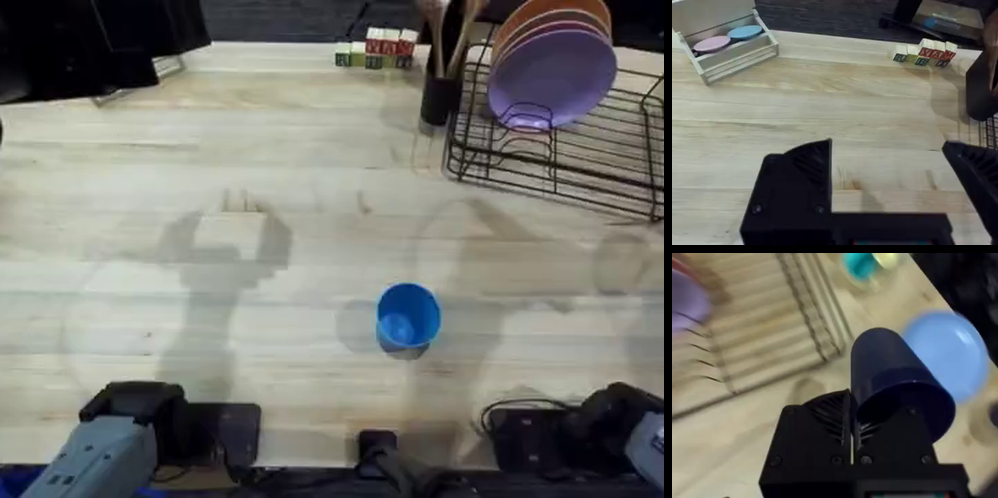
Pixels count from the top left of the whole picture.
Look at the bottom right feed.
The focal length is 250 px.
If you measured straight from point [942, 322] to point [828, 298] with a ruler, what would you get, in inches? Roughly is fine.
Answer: 9 inches
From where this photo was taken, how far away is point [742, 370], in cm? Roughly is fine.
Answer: 45 centimetres
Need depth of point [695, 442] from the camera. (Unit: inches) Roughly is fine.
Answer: 17 inches
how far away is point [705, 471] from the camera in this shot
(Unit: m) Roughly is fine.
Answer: 0.42 metres
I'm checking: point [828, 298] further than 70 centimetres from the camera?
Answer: No
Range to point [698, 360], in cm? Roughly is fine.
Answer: 44 centimetres
